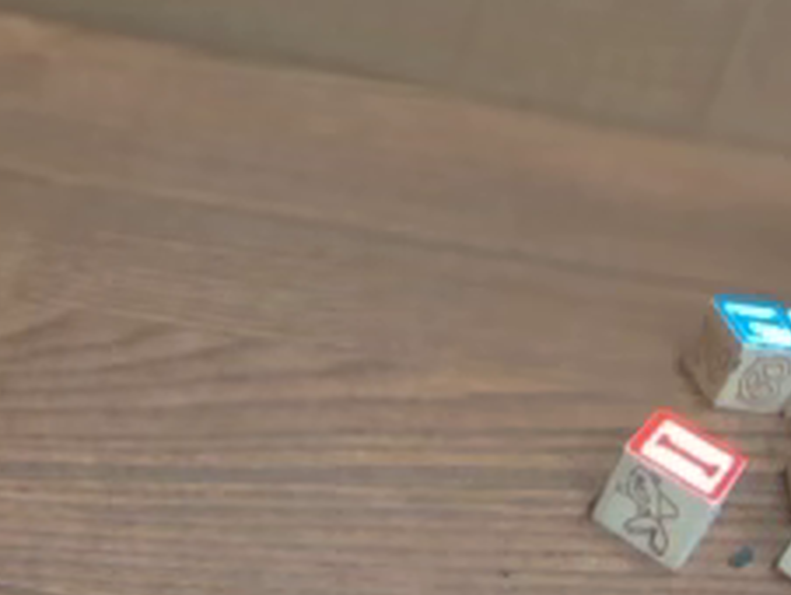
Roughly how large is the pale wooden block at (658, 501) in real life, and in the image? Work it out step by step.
Actual span ≈ 4.0 cm
Edges: (634, 543), (700, 431)
Span in pixels = sqrt((700 - 634)^2 + (543 - 431)^2) = 130 px
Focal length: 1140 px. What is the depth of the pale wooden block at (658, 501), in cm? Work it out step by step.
Distance = focal length * actual span / span in pixels = 1140 * 4.0 / 130 = 35.1 cm
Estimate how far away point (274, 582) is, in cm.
31.1
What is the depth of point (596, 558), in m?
0.34
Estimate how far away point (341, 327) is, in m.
0.42
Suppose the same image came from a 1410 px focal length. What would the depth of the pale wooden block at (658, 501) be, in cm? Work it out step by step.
Distance = focal length * actual span / span in pixels = 1410 * 4.0 / 130 = 43.4 cm
